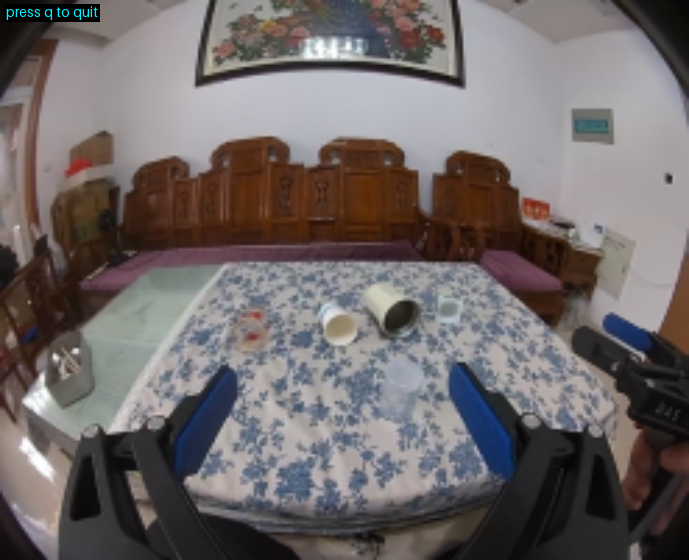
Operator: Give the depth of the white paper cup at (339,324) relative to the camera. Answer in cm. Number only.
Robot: 51.7
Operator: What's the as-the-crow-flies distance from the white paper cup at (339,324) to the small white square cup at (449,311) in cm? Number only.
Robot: 27.3
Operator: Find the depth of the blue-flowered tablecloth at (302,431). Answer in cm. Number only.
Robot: 34.3
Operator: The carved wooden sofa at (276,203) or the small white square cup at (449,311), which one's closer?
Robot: small white square cup
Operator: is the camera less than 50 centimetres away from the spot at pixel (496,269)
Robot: Nope.
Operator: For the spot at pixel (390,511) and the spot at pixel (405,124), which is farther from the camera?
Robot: spot at pixel (405,124)
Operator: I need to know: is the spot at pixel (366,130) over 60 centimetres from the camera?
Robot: Yep.
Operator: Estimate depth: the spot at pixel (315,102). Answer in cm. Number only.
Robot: 132.3
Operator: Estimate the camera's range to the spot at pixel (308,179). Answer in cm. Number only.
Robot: 148.1
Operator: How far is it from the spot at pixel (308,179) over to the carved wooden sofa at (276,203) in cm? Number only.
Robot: 24.2
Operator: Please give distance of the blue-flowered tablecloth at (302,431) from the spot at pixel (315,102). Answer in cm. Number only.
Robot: 169.2
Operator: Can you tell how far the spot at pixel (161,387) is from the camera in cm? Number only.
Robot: 37.9
